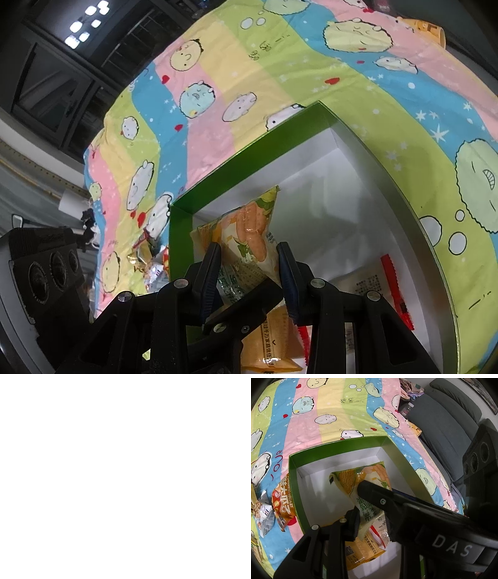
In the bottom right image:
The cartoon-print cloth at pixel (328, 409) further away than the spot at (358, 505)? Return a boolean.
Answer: True
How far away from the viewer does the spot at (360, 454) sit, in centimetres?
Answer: 20.7 cm.
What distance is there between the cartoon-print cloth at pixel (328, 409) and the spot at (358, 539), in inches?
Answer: 18.0 in.
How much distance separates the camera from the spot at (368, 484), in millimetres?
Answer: 88 mm.
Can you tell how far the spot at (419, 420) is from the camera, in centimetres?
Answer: 46.0 cm.
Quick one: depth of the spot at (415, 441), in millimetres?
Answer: 452 mm.
